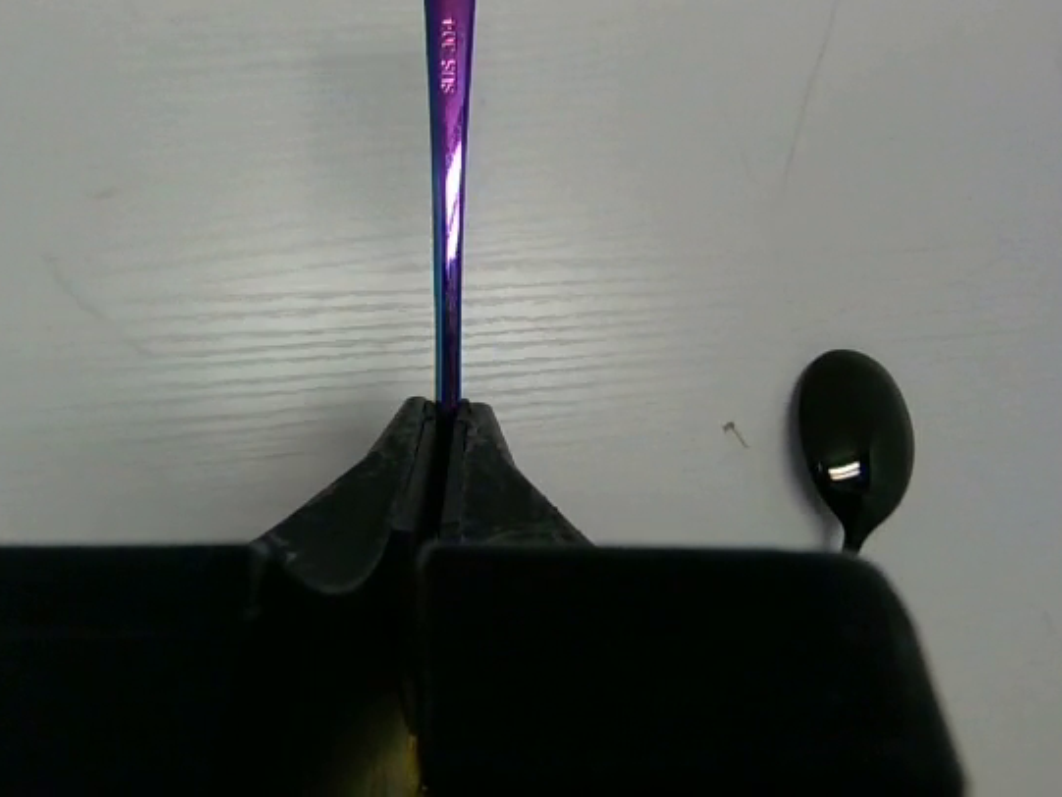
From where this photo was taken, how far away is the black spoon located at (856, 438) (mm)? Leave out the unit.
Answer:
229
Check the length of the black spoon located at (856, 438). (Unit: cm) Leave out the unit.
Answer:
5.3
